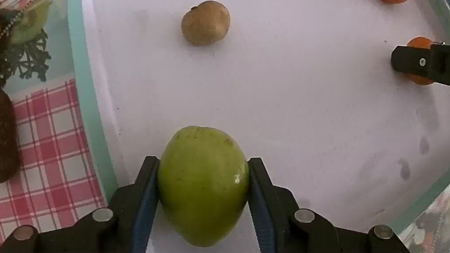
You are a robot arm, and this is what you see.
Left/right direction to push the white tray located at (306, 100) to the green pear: left.
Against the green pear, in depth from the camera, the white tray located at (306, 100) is farther.
